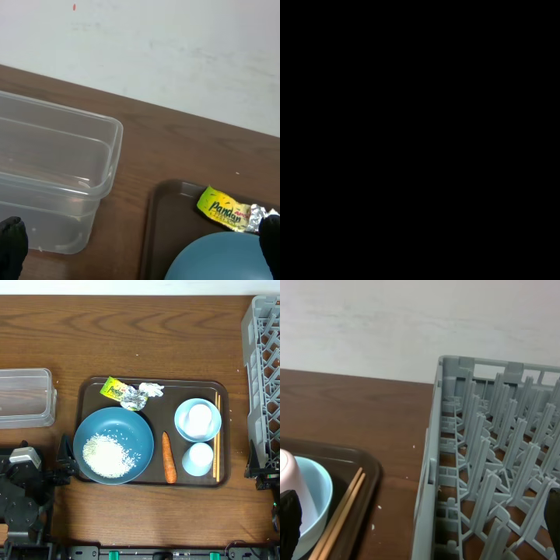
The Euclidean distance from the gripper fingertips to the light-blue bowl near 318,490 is 8.1 inches.
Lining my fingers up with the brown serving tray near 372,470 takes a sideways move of 2.5 inches left.
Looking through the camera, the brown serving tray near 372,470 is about 13.7 inches away.
